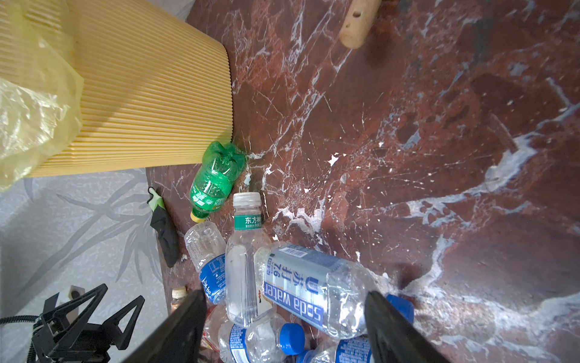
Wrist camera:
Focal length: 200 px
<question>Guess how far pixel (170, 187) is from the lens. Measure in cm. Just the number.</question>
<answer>57.7</answer>
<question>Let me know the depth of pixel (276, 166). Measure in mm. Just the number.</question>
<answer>290</answer>
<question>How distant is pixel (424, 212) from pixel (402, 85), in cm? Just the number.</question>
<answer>10.6</answer>
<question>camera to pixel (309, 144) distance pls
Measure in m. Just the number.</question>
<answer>0.250</answer>
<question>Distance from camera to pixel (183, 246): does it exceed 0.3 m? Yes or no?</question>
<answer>Yes.</answer>
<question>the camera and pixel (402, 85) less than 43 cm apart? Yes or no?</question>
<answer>Yes.</answer>
